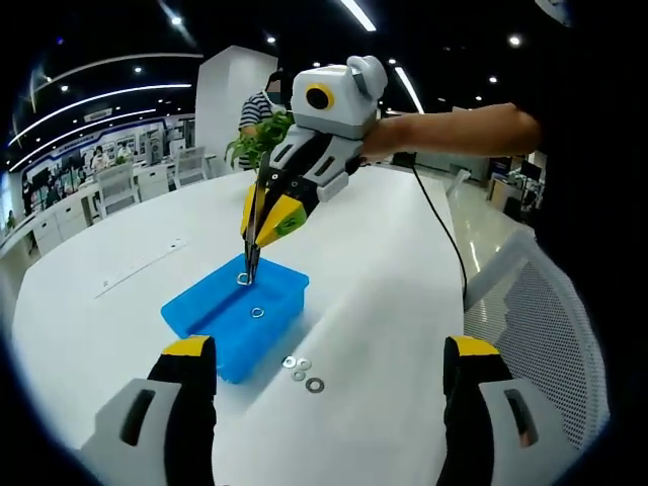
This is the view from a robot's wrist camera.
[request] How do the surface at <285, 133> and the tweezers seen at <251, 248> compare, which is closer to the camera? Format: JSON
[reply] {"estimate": "tweezers seen at <251, 248>"}
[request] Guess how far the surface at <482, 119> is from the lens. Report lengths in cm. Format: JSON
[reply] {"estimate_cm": 19.4}
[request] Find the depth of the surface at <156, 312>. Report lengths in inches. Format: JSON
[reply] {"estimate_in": 9.4}
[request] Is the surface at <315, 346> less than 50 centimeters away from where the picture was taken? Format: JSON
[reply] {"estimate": true}
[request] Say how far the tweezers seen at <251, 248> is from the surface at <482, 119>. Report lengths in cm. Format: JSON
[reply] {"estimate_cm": 32.2}
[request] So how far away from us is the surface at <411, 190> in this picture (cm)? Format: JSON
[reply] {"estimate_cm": 105.5}
